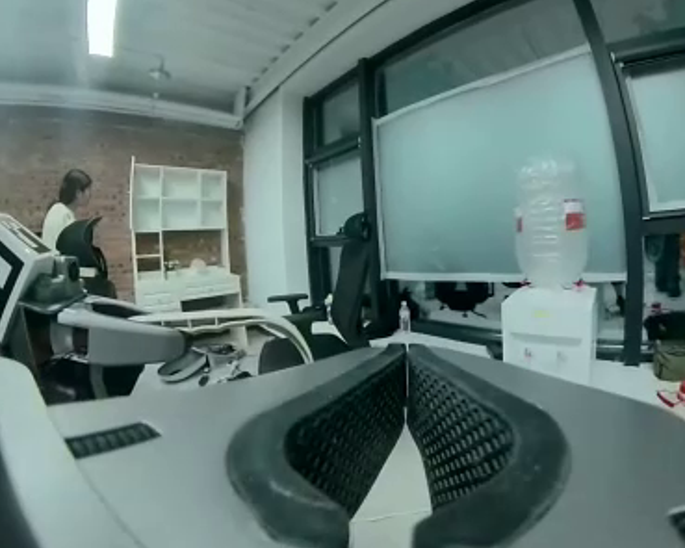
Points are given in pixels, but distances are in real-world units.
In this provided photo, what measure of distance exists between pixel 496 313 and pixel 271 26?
2.840 m

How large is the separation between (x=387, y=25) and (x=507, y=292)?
202.5 cm

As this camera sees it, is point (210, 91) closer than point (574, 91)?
No

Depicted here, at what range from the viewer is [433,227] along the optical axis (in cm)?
178.2

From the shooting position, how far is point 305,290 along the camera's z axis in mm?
2955

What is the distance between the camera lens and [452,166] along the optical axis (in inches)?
61.82

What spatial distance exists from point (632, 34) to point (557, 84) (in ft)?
1.609

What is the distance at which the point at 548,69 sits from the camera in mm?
952

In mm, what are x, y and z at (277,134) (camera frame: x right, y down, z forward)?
(-708, -1368, 2635)

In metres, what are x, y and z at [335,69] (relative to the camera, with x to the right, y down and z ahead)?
(-0.143, -1.789, 2.098)

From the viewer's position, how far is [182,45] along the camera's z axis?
6.355 feet

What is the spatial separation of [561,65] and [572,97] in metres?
0.197

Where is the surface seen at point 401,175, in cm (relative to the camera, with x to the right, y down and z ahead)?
(41.8, -70.6, 190.5)

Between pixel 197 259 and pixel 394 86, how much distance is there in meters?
2.788

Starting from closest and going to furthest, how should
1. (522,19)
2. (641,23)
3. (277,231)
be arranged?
1. (641,23)
2. (522,19)
3. (277,231)

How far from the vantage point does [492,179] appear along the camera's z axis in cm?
137.7

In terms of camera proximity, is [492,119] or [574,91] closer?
[574,91]

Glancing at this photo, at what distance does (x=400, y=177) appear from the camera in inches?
75.78

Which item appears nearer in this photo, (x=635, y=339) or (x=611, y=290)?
(x=635, y=339)

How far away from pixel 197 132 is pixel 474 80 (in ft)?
10.327

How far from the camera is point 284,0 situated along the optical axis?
1.516 meters

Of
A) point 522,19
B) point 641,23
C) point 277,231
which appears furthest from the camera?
point 277,231

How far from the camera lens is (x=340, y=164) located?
242.2 centimetres
